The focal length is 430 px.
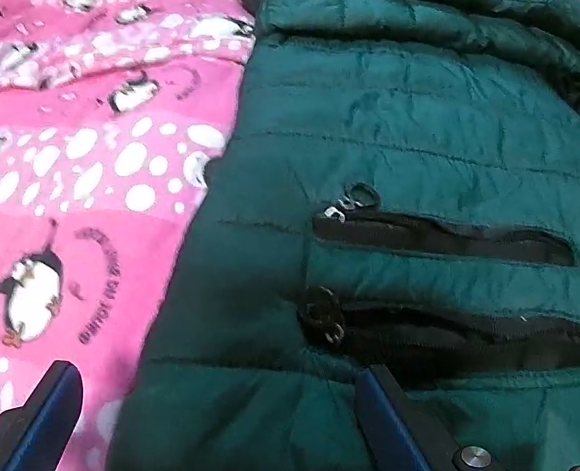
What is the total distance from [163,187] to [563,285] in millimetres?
173

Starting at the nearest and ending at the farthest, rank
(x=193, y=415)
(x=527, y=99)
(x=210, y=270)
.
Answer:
(x=193, y=415)
(x=210, y=270)
(x=527, y=99)

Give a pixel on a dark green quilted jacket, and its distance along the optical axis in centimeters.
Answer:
(466, 198), 16.7 centimeters

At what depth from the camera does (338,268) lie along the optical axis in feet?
0.472

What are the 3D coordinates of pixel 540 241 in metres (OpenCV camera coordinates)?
(0.103, 0.000, 0.154)

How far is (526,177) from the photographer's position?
0.580 ft

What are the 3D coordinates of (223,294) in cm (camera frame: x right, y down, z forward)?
(-2.1, 1.9, 13.5)

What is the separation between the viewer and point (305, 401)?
0.383ft

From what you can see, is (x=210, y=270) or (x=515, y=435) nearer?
(x=515, y=435)

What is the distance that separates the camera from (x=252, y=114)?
0.196 metres

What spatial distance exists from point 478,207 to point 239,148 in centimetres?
10.3

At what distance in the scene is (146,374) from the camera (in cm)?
12.1

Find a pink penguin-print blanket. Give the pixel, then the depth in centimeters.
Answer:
(2, 226), 18.3 centimeters

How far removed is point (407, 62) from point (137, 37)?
20.3 centimetres

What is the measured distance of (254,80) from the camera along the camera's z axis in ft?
0.717

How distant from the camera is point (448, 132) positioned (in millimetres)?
191

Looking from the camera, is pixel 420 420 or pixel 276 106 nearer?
pixel 420 420

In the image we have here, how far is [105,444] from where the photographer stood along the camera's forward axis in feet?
0.412

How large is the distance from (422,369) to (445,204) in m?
0.070
